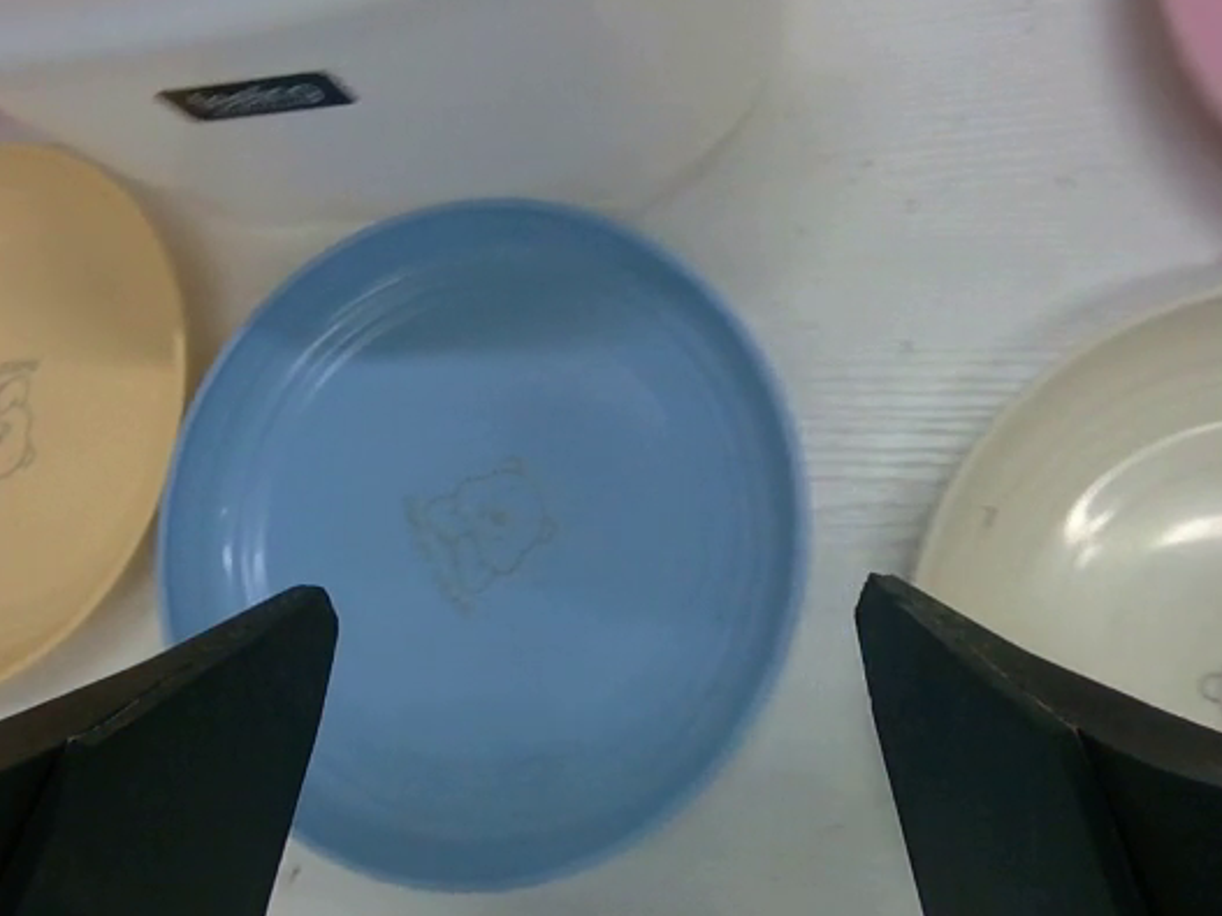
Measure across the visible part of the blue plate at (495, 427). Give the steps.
Actual size ~ 19.9 cm
Edges: (314, 260), (671, 813)
Size in pixels = sqrt((671 - 314)**2 + (813 - 260)**2) = 658 px
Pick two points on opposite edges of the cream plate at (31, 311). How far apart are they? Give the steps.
Actual size ~ 18.3 cm
Edges: (32, 147), (32, 662)
Size in pixels = 662 - 147 = 515 px
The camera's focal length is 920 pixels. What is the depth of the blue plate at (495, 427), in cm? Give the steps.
Distance from the camera = focal length * actual size / size in pixels = 920 * 19.9 / 658 = 27.8 cm
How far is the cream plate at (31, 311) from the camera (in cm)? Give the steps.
Distance from the camera = focal length * actual size / size in pixels = 920 * 18.3 / 515 = 32.7 cm
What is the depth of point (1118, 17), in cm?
26.9
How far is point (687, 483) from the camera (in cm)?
27.2
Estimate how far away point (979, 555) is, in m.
0.253
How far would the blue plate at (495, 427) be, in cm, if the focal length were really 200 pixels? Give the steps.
Distance from the camera = focal length * actual size / size in pixels = 200 * 19.9 / 658 = 6.0 cm
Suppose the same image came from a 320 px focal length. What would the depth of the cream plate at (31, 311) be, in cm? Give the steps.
Distance from the camera = focal length * actual size / size in pixels = 320 * 18.3 / 515 = 11.4 cm
